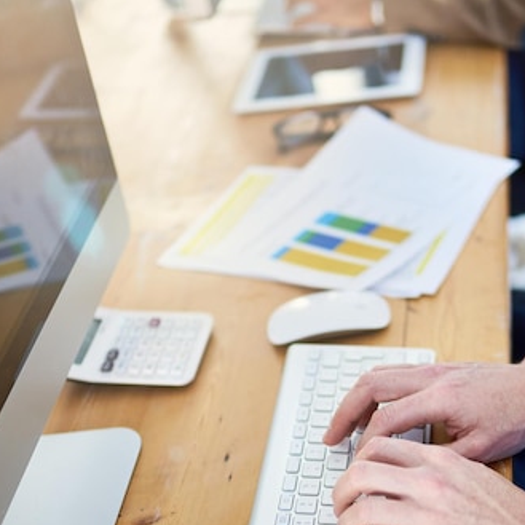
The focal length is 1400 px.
Q: Give me the depth of the white calculator at <142, 347>. A rough figure will do.
A: 1.3 meters.
Q: Which is closer: the white keyboard at <307, 493>, the spot at <189, 85>?
A: The white keyboard at <307, 493>.
Q: How far back from the lens is the tablet device at <332, 72>? A rough figure will do.
A: 1.7 meters.
Q: How far is the white computer mouse at <327, 316> from me, looking through this camera? A rough figure will do.
A: 1.3 meters.
